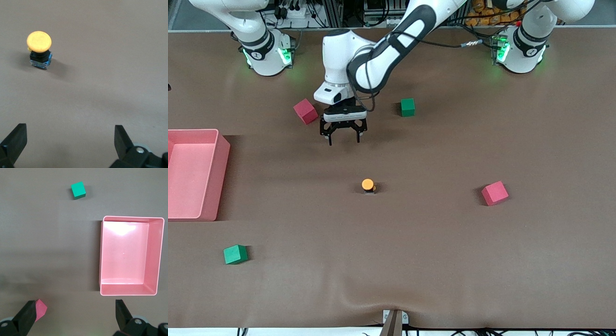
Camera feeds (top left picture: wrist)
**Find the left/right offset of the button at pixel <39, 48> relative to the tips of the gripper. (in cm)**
5.4 centimetres to the left or so.

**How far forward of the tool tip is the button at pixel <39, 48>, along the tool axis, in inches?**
Approx. 3.1 inches.

